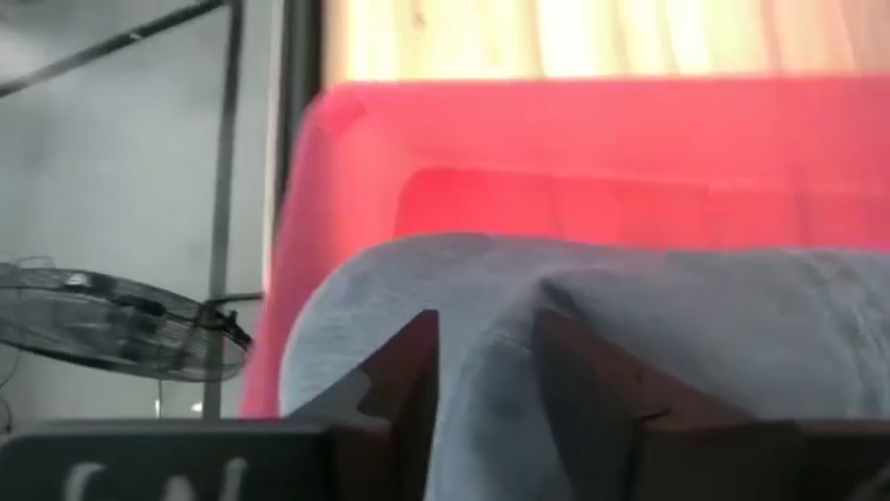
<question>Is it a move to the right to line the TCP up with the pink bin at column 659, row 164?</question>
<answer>Yes</answer>
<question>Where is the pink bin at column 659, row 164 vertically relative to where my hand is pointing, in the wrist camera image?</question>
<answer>1.0in up</answer>
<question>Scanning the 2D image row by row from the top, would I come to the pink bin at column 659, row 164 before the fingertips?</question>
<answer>Yes</answer>
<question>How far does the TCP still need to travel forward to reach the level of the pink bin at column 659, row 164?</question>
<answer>Approximately 3.8in</answer>
